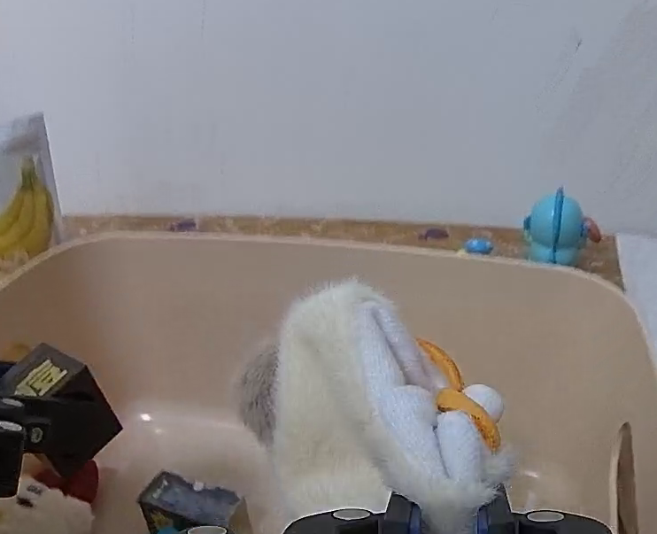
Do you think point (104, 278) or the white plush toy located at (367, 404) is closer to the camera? white plush toy located at (367, 404)
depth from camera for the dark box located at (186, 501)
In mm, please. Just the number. 294
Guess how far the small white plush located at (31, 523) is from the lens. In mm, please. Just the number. 261
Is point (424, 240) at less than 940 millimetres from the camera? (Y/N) Y
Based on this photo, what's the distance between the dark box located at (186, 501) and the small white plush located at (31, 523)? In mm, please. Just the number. 76
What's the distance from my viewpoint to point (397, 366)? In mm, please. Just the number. 141
